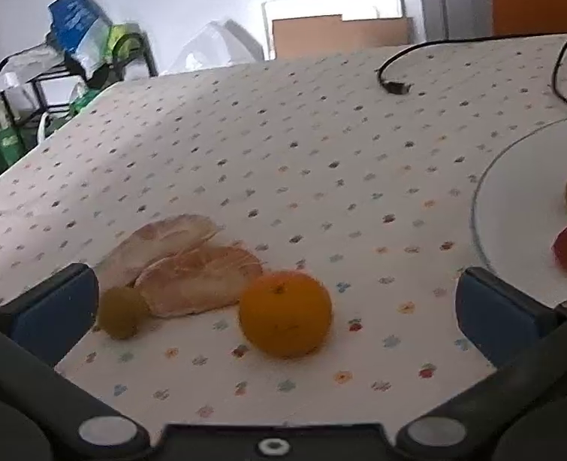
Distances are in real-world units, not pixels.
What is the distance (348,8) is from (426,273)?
1582mm

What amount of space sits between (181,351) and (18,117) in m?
2.193

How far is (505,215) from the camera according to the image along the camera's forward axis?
0.268 meters

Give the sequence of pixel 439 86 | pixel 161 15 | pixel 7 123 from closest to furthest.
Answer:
pixel 439 86
pixel 161 15
pixel 7 123

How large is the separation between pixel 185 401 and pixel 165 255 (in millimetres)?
96

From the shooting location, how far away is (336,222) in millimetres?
343

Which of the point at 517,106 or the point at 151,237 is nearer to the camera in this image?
the point at 151,237

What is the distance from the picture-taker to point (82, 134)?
547mm

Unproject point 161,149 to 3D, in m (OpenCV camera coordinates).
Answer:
(-0.107, -0.070, 0.480)

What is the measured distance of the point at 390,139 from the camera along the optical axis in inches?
16.12

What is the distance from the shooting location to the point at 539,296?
24.0cm

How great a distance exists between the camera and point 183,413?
0.244m

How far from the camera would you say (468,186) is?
13.27 inches

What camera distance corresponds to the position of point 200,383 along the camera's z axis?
258mm

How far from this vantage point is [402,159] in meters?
0.382

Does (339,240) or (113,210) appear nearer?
(339,240)

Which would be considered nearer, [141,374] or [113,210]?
[141,374]

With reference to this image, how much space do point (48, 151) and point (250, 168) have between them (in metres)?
0.240

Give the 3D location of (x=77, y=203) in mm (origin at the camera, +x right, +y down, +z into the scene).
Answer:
(-164, -18, 428)

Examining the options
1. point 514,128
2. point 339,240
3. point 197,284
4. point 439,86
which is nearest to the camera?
point 197,284

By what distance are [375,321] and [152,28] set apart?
6.247 ft

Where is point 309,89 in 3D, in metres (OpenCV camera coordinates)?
(0.024, -0.133, 0.518)

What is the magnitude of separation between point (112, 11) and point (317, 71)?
165.7 centimetres
